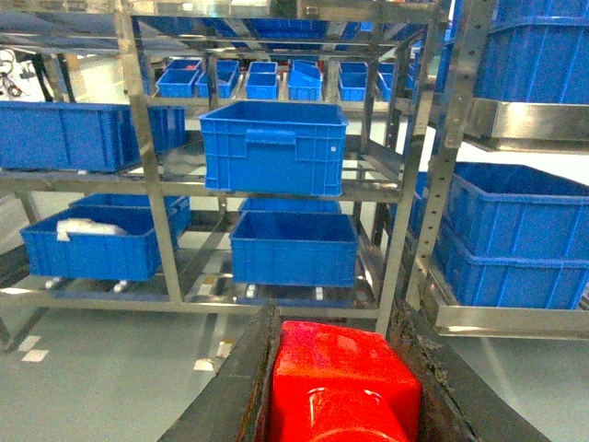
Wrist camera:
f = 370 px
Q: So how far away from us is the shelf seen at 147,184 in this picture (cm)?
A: 94.6
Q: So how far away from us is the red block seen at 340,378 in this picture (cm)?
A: 7.3
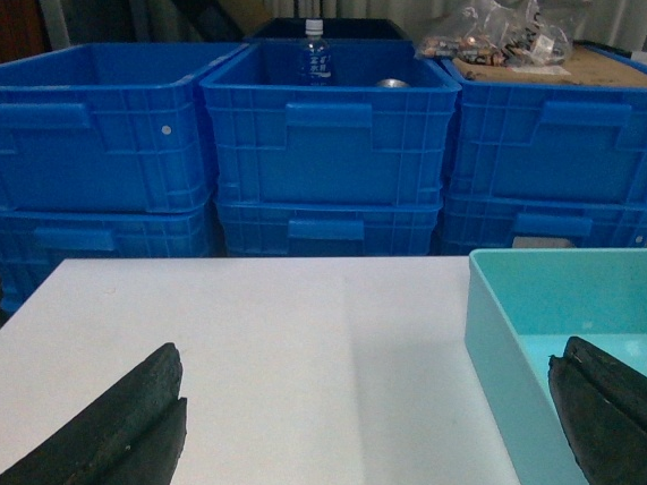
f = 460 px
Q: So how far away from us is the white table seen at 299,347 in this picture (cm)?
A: 46.1
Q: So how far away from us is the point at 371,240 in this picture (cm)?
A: 64.2
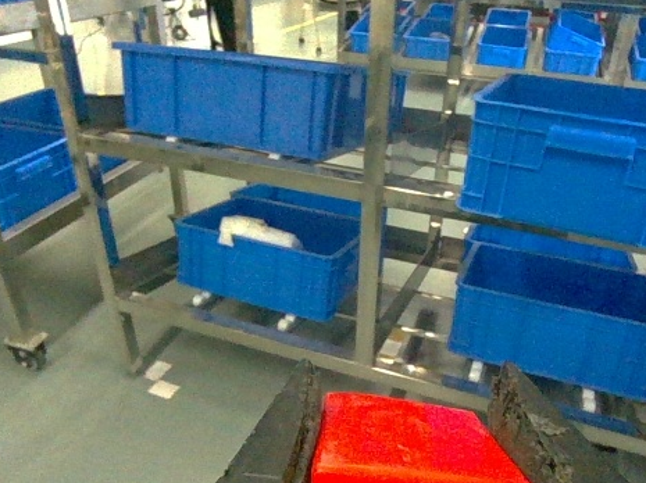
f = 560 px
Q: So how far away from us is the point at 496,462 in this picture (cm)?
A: 8.0
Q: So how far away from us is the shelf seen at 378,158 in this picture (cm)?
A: 94.2
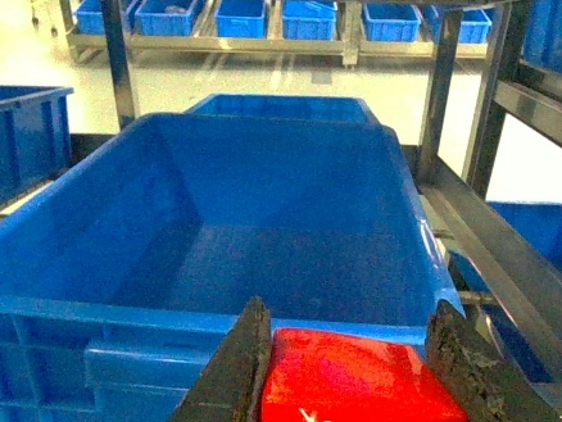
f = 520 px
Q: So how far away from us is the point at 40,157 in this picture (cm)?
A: 104.9
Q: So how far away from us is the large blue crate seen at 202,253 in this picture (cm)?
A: 68.1
